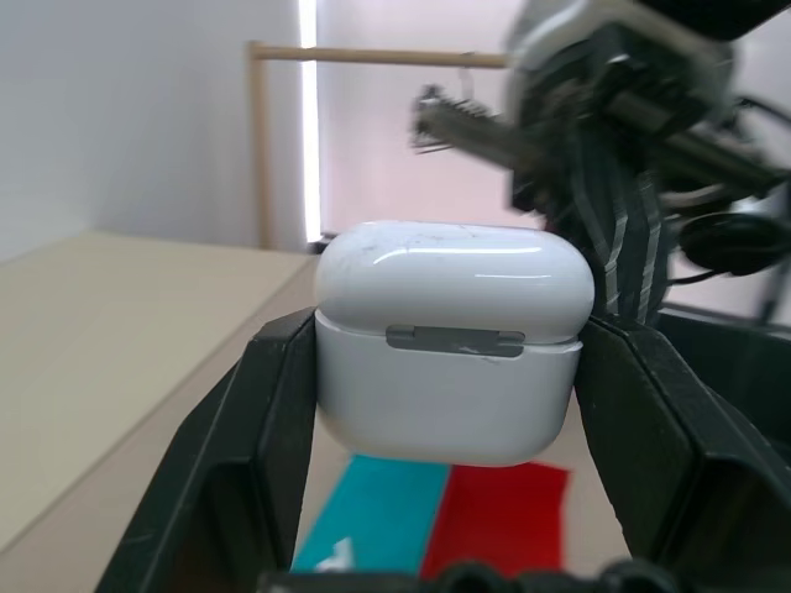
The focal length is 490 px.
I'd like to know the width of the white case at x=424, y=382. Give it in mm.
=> Roughly 48 mm
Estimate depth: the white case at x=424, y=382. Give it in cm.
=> Roughly 8.8 cm
